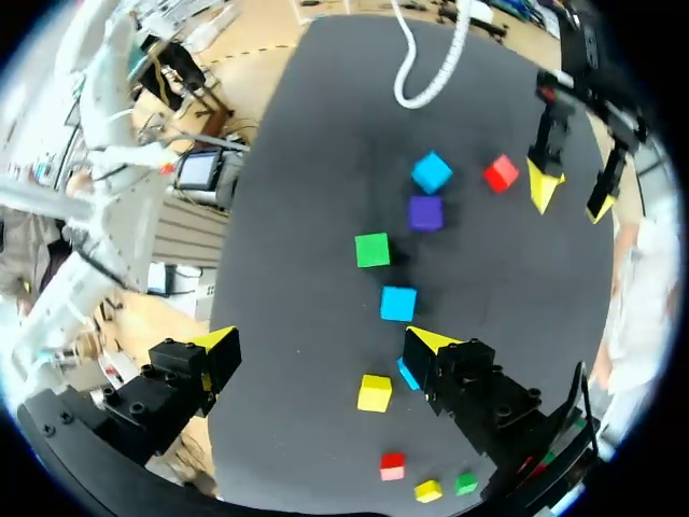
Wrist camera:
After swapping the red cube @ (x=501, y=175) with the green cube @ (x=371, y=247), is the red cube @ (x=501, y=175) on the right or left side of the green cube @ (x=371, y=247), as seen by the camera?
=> Left.
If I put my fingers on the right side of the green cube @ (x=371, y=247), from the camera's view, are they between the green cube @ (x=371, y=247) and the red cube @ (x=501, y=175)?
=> Yes.
